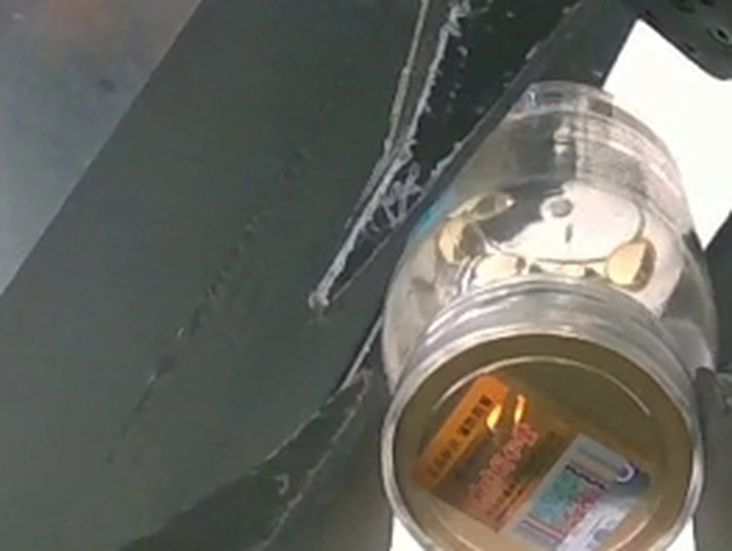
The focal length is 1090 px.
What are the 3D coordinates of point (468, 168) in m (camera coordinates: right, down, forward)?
(0.016, -0.016, 0.166)

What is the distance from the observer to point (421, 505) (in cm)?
10.3

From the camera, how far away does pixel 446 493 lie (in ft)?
0.428

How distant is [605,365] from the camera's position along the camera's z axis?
0.401ft

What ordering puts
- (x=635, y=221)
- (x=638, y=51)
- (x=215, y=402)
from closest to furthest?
1. (x=635, y=221)
2. (x=215, y=402)
3. (x=638, y=51)

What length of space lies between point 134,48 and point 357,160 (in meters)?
0.103

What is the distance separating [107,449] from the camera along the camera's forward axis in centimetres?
41.2

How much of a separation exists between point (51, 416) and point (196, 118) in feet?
0.418

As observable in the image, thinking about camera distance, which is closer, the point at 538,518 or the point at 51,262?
the point at 538,518

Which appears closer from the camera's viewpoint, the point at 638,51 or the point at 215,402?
the point at 215,402

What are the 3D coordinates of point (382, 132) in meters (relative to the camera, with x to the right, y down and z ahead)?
(0.008, -0.058, 0.445)

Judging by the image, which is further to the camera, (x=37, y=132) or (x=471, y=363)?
(x=37, y=132)

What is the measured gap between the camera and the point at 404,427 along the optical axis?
12.8 cm

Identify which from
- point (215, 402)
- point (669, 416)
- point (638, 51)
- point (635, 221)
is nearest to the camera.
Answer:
point (669, 416)

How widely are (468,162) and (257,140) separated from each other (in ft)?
0.947

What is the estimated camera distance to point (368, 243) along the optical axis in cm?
17.5

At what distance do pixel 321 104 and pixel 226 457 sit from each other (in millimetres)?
146

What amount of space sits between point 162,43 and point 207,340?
0.422 feet

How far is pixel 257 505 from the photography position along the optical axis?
100 mm

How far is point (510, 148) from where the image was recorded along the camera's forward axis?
6.52 inches

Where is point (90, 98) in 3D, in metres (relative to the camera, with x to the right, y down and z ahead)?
(-0.107, -0.071, 0.457)

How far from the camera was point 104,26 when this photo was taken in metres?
0.467

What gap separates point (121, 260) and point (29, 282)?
34 mm
